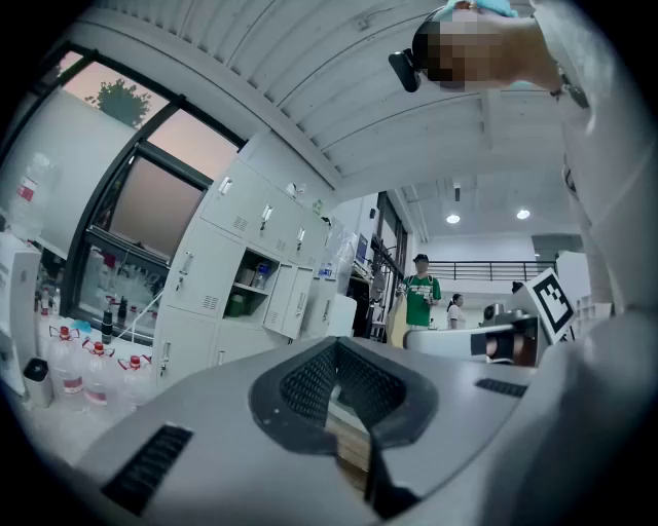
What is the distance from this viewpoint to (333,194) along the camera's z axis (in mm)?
2085

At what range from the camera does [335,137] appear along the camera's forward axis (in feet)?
4.858

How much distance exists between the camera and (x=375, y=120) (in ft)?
3.903

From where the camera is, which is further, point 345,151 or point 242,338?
point 345,151

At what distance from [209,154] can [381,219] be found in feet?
13.370

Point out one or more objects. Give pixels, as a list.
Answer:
- green shirt (418, 299)

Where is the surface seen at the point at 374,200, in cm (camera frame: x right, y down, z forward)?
(94.4, -131.1, 310.3)

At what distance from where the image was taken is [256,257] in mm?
1124

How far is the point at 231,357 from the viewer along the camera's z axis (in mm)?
714

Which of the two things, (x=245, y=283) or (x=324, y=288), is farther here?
(x=324, y=288)

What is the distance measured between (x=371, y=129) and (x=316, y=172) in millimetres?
833

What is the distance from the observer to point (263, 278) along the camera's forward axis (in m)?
1.016

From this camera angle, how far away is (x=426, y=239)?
660.6 centimetres

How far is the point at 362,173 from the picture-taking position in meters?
1.865

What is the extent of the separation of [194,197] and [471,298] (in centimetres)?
757.6

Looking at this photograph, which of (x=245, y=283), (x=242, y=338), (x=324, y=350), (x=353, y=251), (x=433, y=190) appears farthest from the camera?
(x=433, y=190)

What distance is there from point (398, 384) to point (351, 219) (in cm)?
248.7

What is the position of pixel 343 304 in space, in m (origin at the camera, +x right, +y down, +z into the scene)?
(0.114, 0.355, 1.271)
